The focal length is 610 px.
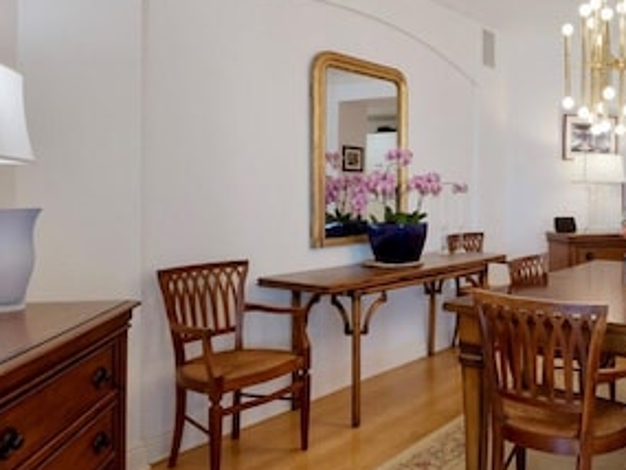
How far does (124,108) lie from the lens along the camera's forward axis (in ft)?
9.75

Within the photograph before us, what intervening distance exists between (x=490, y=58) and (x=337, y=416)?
336 cm

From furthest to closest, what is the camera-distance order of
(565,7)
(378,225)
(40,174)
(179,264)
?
(565,7) → (378,225) → (179,264) → (40,174)

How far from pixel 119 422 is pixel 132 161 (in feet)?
4.05

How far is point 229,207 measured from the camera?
11.3 ft

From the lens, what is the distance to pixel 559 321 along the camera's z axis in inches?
71.3

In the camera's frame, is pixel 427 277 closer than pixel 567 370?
No

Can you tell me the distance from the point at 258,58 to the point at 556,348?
2339mm

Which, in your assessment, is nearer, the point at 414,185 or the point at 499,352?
the point at 499,352

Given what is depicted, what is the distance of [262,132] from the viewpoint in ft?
11.6

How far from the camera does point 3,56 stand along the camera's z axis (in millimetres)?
2583

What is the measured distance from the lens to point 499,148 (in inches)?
209

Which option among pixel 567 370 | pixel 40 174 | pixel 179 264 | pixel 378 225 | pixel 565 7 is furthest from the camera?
pixel 565 7

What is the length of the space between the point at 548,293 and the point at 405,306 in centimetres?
196

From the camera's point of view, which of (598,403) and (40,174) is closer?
(598,403)

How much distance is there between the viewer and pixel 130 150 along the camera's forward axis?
3.00 m

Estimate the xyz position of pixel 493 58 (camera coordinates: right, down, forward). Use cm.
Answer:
(162, -159, 522)

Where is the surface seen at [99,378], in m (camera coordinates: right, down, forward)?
(-0.59, 0.41, 2.05)

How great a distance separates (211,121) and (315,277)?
98 centimetres

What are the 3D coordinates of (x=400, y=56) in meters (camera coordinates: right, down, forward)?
(0.65, -1.29, 4.32)

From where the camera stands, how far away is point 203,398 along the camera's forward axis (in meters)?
3.38

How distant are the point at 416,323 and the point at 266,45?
2286mm

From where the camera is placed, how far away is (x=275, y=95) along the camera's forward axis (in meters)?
3.58
